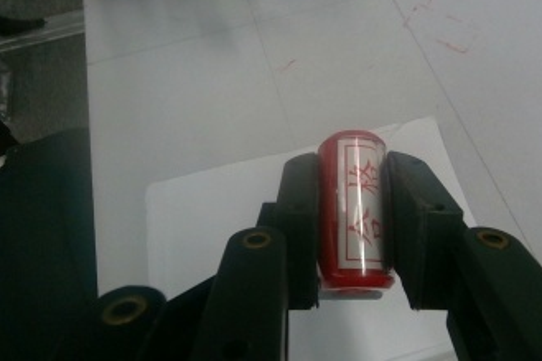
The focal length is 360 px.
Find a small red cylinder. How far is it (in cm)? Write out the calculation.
Position in the image: (351, 150)
Edges: (347, 130), (357, 292)
Size in pixels = √((357 - 347)² + (292 - 130)²) = 162 px
Real size ≈ 4.6 cm
Distance = focal length × real size / size in pixels = 360 × 4.6 / 162 = 10.2 cm
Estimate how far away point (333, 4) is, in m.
0.235
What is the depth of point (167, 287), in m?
0.162
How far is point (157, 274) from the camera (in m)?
0.165
